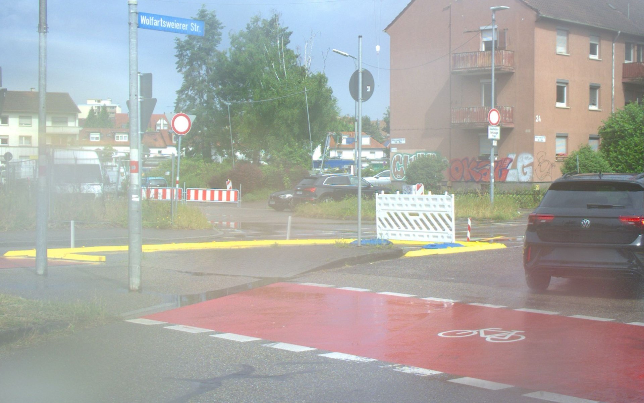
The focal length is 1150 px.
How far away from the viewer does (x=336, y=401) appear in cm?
780

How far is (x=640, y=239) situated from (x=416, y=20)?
50.9 metres

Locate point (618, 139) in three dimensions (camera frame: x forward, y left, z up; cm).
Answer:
(5943, -1542, 297)

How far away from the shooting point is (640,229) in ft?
44.3

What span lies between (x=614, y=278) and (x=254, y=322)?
14.9ft

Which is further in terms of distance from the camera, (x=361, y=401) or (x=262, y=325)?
(x=262, y=325)

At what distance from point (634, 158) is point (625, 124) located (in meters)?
1.80

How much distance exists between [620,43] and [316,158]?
19794 millimetres

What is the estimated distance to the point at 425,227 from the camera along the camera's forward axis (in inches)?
924

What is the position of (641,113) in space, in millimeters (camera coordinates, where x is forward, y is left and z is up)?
(59577, -16677, 4337)

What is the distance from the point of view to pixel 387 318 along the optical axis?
40.9 ft

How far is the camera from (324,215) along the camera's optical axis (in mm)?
42389

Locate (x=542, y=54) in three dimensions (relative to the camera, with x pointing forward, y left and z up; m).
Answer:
(57.91, -11.24, 7.12)

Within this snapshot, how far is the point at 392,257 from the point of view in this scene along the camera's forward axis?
1948 centimetres

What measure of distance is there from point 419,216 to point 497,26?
37893 mm

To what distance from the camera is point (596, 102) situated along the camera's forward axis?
61644 mm

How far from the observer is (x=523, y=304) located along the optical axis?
1388 cm

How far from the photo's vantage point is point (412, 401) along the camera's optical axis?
777 centimetres

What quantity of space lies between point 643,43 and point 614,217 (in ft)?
180

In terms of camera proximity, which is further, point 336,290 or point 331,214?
point 331,214

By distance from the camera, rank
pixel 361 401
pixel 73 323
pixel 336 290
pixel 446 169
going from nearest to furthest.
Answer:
pixel 361 401 → pixel 73 323 → pixel 336 290 → pixel 446 169

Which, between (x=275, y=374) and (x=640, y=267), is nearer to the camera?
(x=275, y=374)

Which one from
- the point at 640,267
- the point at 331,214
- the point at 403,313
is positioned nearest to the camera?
the point at 403,313
